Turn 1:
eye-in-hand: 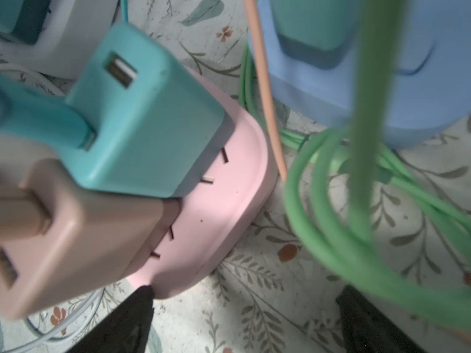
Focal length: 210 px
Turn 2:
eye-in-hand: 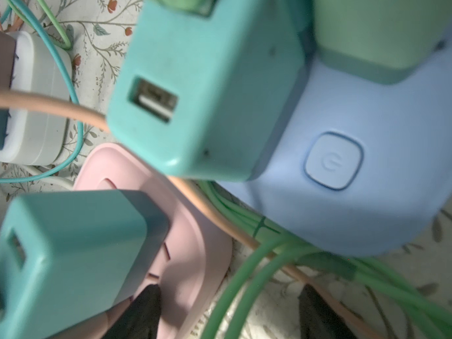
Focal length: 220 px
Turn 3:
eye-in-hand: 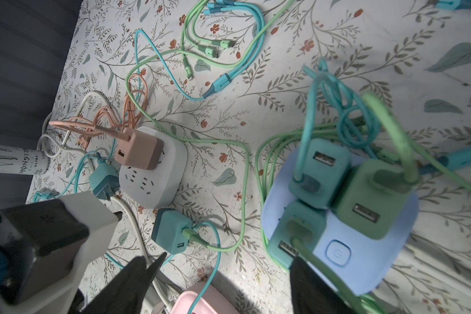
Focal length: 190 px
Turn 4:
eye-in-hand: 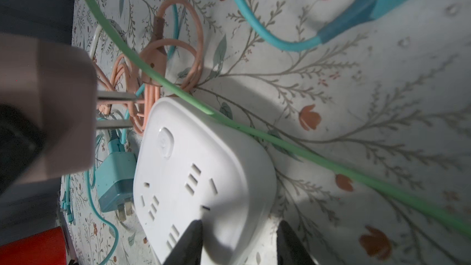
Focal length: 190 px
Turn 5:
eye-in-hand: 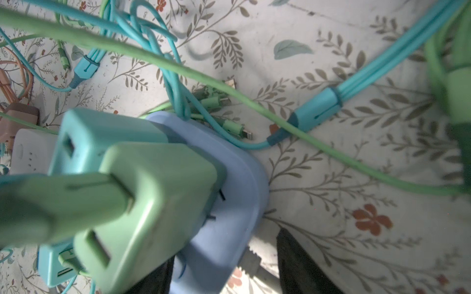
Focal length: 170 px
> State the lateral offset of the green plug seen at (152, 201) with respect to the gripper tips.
Roughly 1.8 cm to the left for the green plug seen at (152, 201).
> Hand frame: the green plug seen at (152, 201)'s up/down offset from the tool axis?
It's 5.6 cm up.
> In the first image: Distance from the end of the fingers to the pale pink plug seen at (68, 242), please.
7.0 cm, roughly.
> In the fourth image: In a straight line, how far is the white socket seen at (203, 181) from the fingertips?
About 3.0 cm straight-line.
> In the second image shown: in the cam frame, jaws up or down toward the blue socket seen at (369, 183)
Up, in the image.
